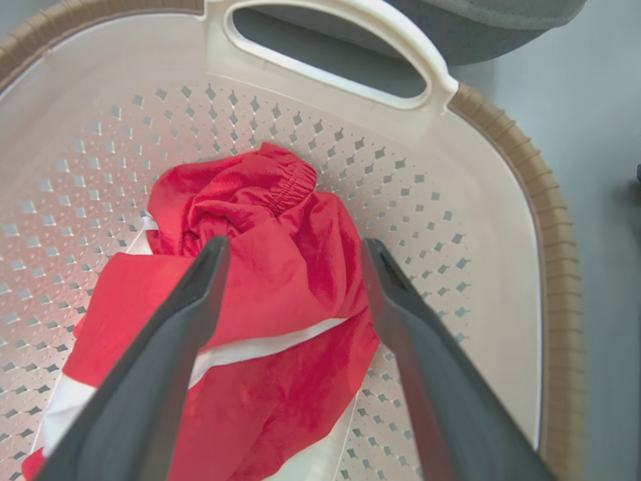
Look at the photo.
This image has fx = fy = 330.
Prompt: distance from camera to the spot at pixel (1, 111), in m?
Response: 0.104

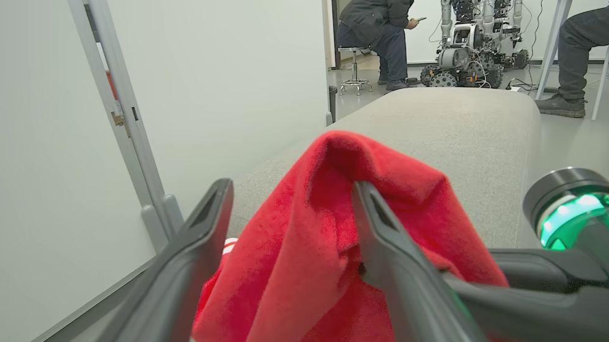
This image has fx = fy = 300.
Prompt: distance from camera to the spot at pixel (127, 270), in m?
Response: 0.789

